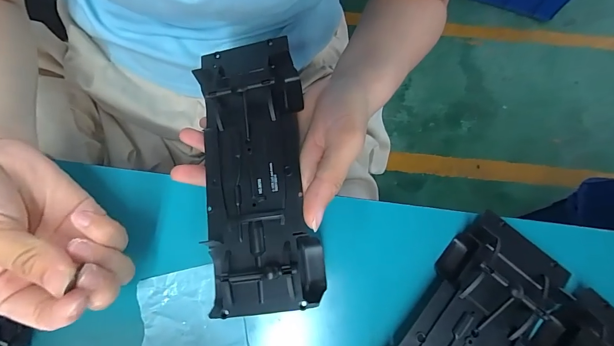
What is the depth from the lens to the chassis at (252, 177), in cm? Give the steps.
Edge pixels: (241, 45), (268, 314)
True size across the line of sight: about 18.6 cm
Size in pixels = sqrt((268 - 241)^2 + (314 - 45)^2) = 270 px
Focal length: about 340 px
Distance from the camera = focal length * true size / size in pixels = 340 * 18.6 / 270 = 23.4 cm
